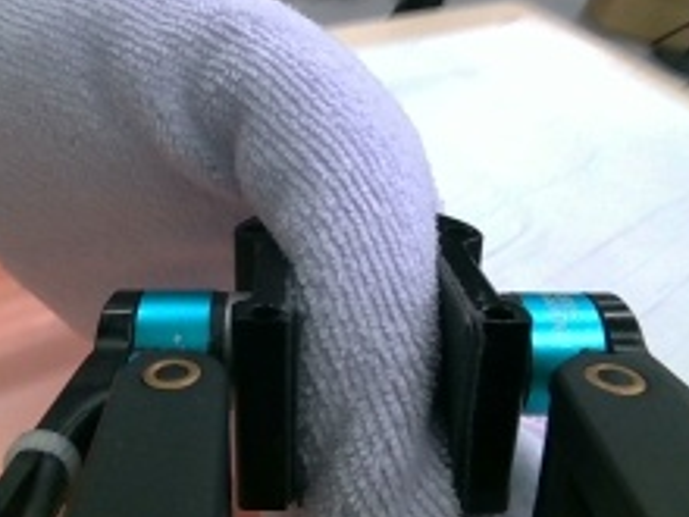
Operator: Given the point at <274, 258> and the point at <656, 23>, return the one closer to the camera.
Robot: point at <274, 258>
Operator: Given the point at <402, 371> and the point at <574, 48>, return the one closer to the camera.
Robot: point at <402, 371>
Operator: Given the point at <183, 70> and the point at <684, 158>, return the one closer to the camera.
Robot: point at <183, 70>
Operator: What is the Euclidean distance between the point at <574, 48> and the point at <274, 258>? Give it in cm.
Robot: 71.7
Operator: How far into the scene is the point at <54, 61>, counting from the camera? Give it in cm.
Robot: 9.5
Operator: Roughly how far is the point at <656, 23> from the point at <402, 371> in the actual scene? Give it in cm.
Robot: 312.4
Operator: Using depth, how far is the point at <684, 158> from the point at <54, 61>? Give it in cm.
Robot: 58.9
